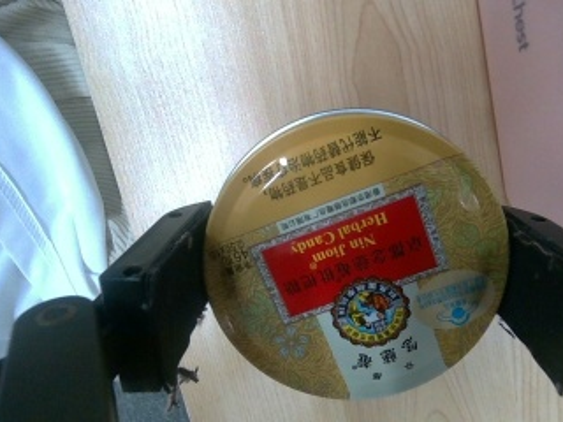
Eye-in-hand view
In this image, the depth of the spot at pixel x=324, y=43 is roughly 6 inches.
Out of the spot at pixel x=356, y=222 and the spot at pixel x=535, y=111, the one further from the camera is the spot at pixel x=535, y=111.
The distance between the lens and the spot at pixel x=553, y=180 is 5 inches.
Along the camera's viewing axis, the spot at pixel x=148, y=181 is 7 inches out.
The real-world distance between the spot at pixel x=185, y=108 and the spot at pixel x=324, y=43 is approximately 3 inches.
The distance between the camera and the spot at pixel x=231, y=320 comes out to 3 inches.
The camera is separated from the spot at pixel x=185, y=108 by 7 inches.
